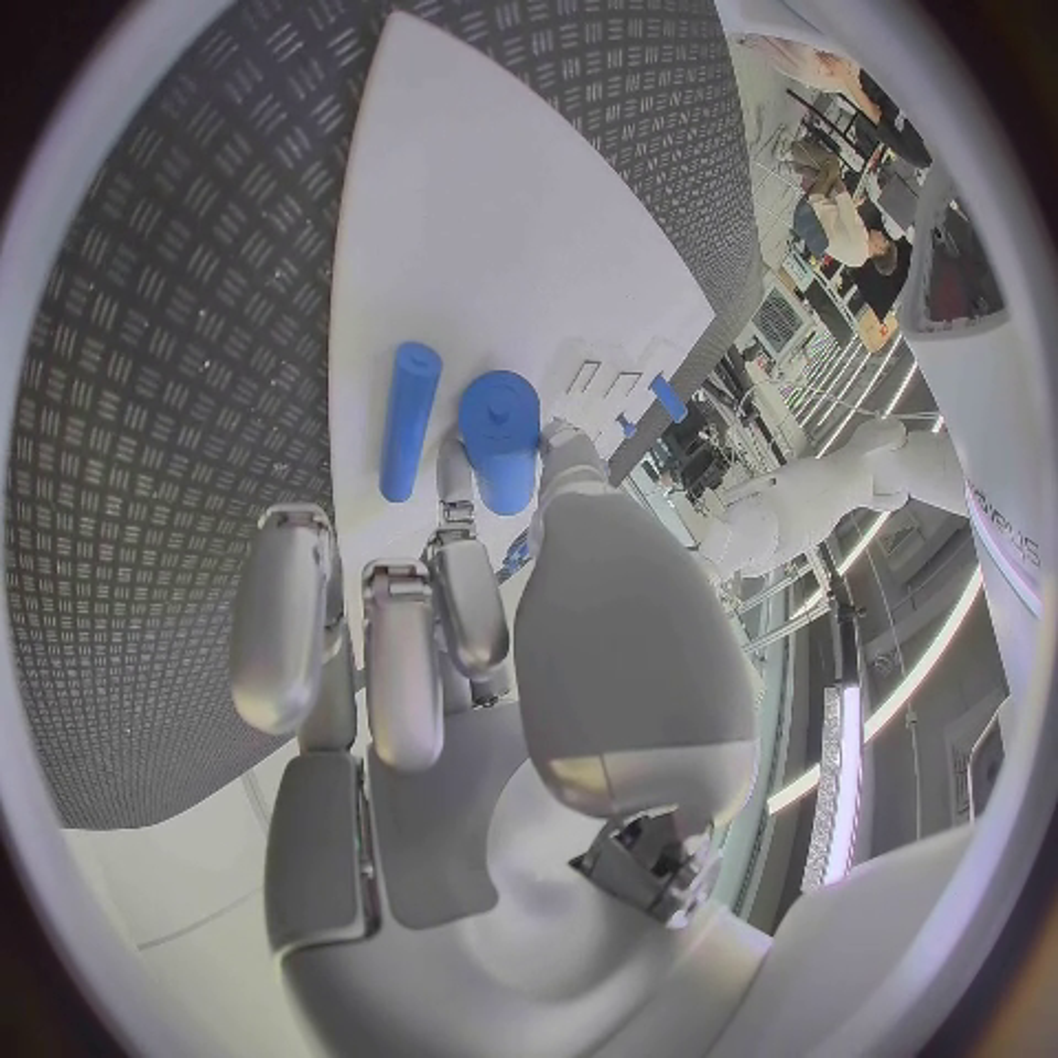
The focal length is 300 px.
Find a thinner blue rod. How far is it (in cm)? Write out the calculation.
Location: (406, 422)
Edge pixels: (394, 502), (420, 345)
Apparent size = sqrt((420 - 394)^2 + (502 - 345)^2) = 159 px
Physical size ≈ 4.9 cm
Depth = focal length * physical size / apparent size = 300 * 4.9 / 159 = 9.2 cm
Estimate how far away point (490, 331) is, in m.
0.102
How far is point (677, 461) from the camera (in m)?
1.605
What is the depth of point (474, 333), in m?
0.098
